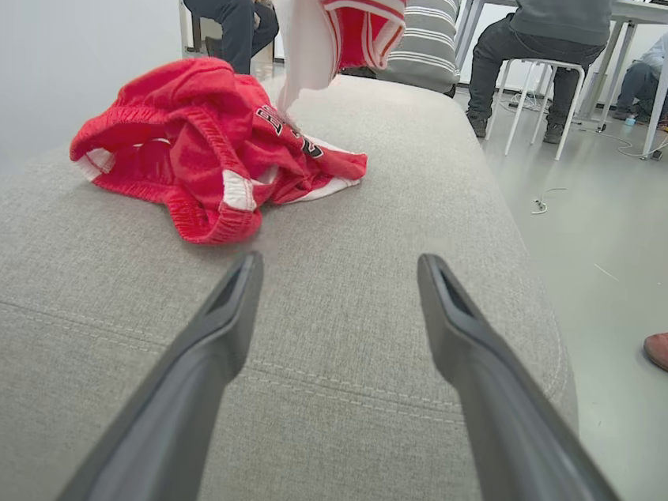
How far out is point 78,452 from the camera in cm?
22.3

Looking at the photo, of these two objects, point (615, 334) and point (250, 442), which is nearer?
point (250, 442)

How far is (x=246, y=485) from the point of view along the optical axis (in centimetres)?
20.9

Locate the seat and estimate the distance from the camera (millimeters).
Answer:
(335,305), 235 millimeters

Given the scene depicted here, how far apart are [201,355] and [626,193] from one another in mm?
1902

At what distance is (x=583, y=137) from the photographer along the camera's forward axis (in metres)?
2.31

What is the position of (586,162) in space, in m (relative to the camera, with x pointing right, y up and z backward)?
(1.215, 0.425, -1.851)

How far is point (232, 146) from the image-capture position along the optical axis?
0.859 feet

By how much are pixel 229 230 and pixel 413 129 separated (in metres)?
0.40

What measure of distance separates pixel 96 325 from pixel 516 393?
0.23 m

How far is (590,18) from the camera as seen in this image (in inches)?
56.31

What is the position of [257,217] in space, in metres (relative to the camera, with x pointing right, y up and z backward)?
(-0.053, 0.023, -0.269)

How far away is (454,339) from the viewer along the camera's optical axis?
82mm

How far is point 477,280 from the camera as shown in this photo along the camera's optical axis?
26.8cm

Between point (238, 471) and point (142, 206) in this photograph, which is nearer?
point (238, 471)

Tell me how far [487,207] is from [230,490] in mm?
318

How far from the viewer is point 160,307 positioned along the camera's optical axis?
0.746 feet

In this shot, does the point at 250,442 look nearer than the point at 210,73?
Yes
